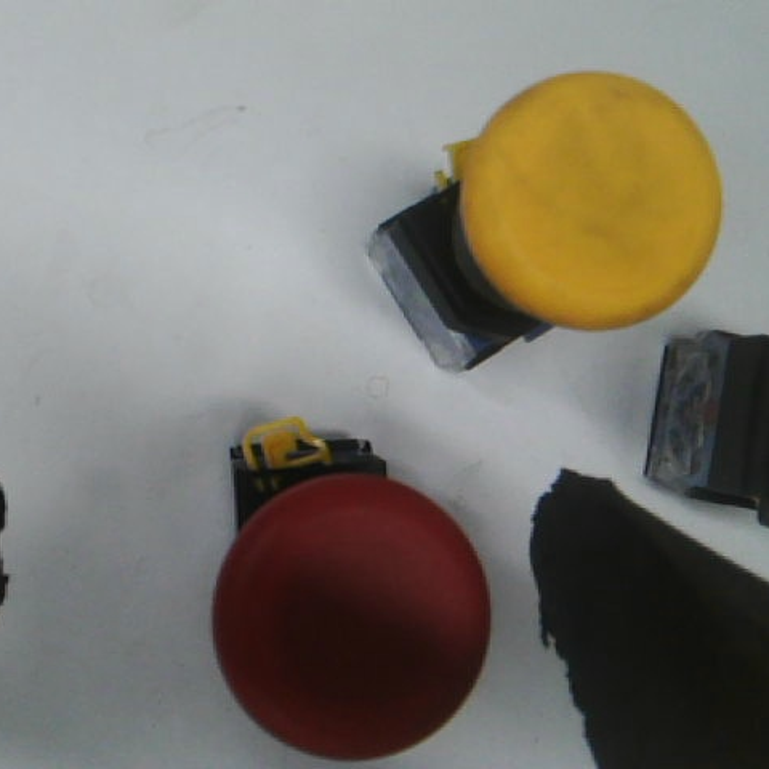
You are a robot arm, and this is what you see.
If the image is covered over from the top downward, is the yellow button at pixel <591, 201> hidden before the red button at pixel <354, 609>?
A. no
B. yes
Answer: B.
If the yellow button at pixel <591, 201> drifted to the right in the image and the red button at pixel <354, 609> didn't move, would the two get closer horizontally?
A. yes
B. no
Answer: B.
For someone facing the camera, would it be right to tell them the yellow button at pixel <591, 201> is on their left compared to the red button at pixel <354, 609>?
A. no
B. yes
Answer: B.
